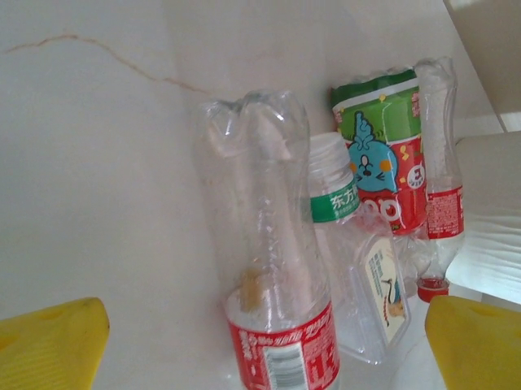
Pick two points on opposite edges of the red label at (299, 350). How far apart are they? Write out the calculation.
True size ≈ 5.6 cm
Edge pixels: (238, 363), (335, 344)
Size in the image = √((335 - 238)² + (363 - 344)²) = 99 px
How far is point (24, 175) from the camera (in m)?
0.132
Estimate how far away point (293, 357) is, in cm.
16.2
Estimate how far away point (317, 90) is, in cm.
24.5
